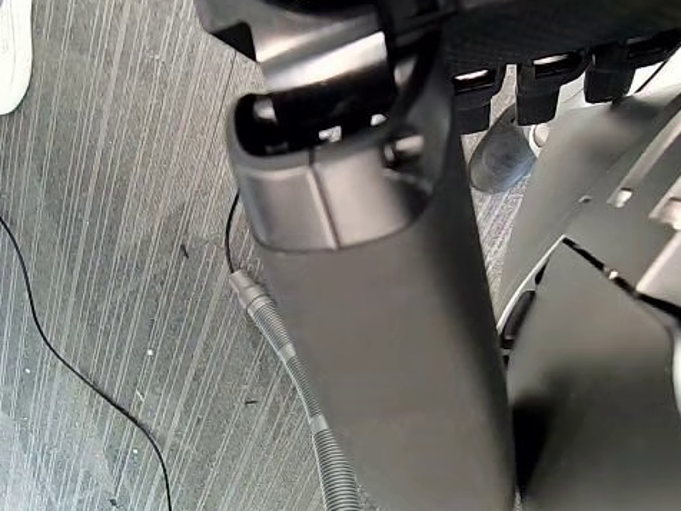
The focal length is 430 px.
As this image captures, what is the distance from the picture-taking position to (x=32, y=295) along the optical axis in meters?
0.775

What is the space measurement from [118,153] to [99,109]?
7.1 centimetres

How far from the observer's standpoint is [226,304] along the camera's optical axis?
71.2 centimetres

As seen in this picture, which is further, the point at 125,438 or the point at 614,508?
the point at 125,438

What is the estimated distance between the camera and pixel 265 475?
2.507ft

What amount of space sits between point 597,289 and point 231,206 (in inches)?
24.29

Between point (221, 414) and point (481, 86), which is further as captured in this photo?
point (221, 414)

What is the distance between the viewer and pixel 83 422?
810mm

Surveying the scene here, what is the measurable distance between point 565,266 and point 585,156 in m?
0.089

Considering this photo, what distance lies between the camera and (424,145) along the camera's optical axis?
44 millimetres

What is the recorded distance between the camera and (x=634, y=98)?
199 millimetres

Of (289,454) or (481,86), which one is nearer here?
(481,86)

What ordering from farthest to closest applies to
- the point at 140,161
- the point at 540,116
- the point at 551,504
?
1. the point at 140,161
2. the point at 540,116
3. the point at 551,504

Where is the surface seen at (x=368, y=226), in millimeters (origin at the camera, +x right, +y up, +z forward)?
(3, 3, 45)

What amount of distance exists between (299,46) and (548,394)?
0.105 metres

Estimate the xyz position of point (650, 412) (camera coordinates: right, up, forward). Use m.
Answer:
(0.054, -0.027, 0.074)

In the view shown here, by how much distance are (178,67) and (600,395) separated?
700 millimetres

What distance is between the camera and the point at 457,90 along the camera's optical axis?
9.8cm

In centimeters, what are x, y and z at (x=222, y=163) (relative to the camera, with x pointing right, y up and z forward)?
(-18.0, 14.0, 66.4)

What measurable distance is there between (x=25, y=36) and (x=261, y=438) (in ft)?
2.460

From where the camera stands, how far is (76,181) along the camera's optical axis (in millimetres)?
709

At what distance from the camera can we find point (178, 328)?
736 mm

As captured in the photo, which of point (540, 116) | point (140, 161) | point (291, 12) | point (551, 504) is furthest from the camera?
point (140, 161)
